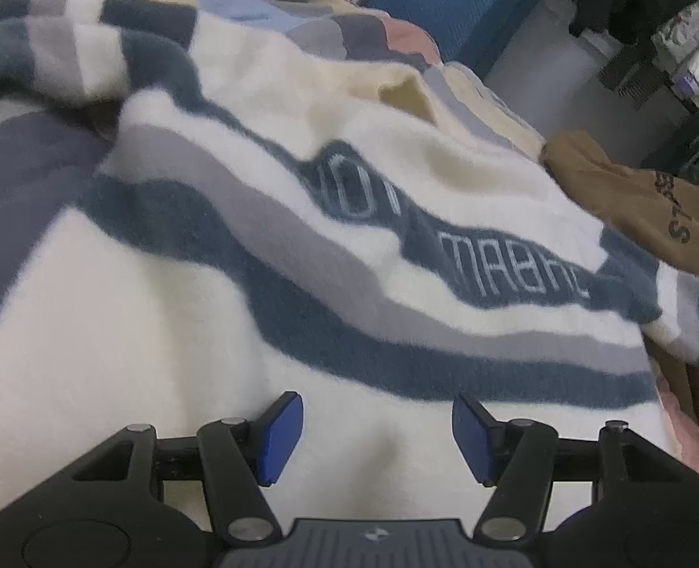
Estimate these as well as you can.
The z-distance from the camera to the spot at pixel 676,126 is 1.562 m.
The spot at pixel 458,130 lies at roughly 0.428 m from the camera.
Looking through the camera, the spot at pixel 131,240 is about 0.160 m away.
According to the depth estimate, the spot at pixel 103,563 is 0.045 m from the camera.
